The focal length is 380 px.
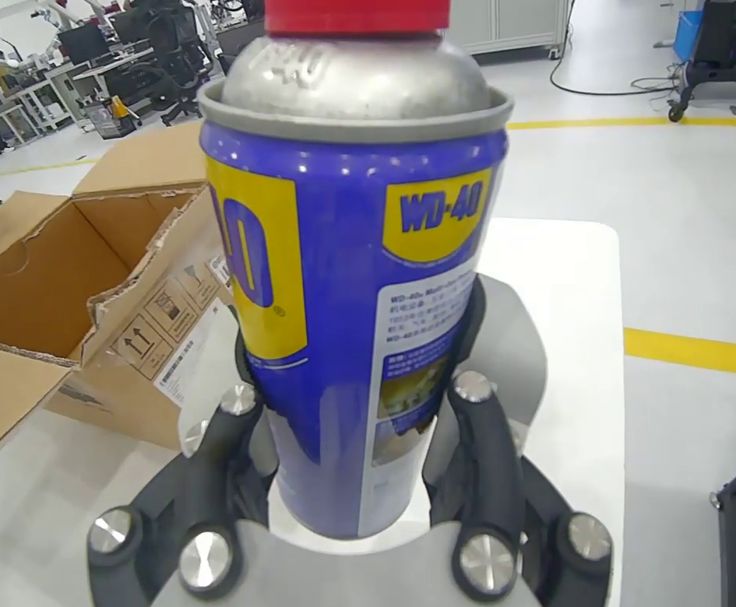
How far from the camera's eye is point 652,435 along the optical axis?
94.1 centimetres

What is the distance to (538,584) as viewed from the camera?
66mm

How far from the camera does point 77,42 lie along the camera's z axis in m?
3.776

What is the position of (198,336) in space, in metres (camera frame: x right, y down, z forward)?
(-0.153, 0.029, 0.325)

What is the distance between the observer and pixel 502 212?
1.778 meters

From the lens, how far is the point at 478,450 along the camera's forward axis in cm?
7.3

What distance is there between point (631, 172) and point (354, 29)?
2252 mm

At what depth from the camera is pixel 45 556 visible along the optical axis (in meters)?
0.319

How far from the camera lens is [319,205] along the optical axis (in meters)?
0.062

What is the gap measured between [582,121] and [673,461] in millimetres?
2170

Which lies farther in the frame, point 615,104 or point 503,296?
point 615,104

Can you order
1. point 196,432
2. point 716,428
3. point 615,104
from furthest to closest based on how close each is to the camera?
point 615,104 > point 716,428 > point 196,432

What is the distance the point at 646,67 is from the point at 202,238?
3781 millimetres

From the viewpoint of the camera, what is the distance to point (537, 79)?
2982 mm

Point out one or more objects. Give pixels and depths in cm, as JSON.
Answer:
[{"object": "can", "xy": [351, 261], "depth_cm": 6.8}]

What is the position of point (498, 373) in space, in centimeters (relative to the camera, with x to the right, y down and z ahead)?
(3.0, 1.7, 8.9)

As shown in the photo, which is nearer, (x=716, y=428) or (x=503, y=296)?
(x=503, y=296)

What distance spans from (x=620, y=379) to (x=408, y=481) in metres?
0.283
